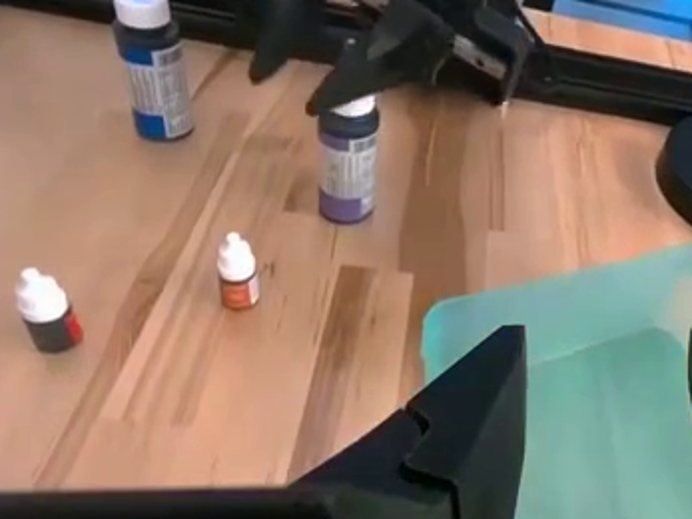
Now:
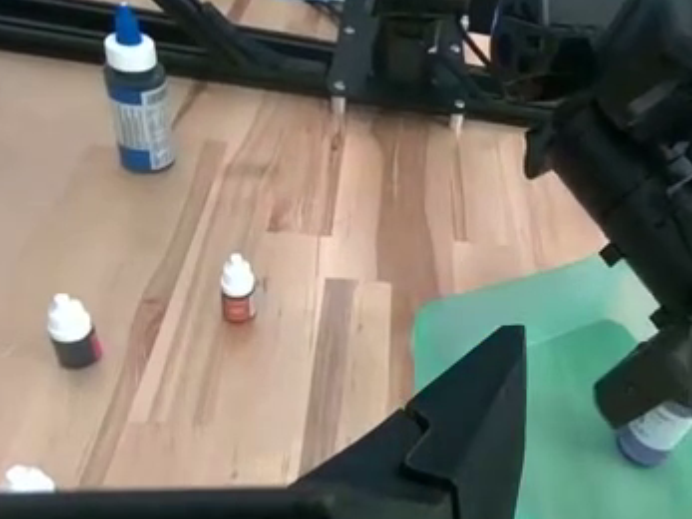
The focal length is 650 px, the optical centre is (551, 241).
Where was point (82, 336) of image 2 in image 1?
[57, 317]
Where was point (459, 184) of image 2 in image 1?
[500, 168]
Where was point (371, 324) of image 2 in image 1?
[387, 319]
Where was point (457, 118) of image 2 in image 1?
[504, 99]
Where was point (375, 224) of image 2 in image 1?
[402, 208]
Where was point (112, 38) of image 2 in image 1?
out of view
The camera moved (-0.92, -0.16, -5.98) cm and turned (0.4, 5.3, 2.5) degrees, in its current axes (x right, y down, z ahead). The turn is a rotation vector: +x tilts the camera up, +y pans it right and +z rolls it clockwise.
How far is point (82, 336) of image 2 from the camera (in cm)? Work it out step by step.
Match in image 1: (57, 317)
Lens distortion: too large to triangulate
Estimated depth ≈ 33.4 cm
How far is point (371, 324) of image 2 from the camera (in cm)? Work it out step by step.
Match in image 1: (387, 319)
Lens distortion: small
Corrected for the turn = (387, 319) rotated by (-0.4, -5.3, -2.5) degrees = (325, 334)
Parallax in x = 325 − 371 = -46 px
Pixels from centre = 325 − 551 = -226 px
Depth = (focal length × move right − pixels from centre × move ahead) ÷ parallax = (650 × (-0.92) − (-226) × (-5.98)) ÷ (-46) = (-598 − 1351.48) ÷ (-46) = -1949.48 ÷ (-46) = 42.4 cm
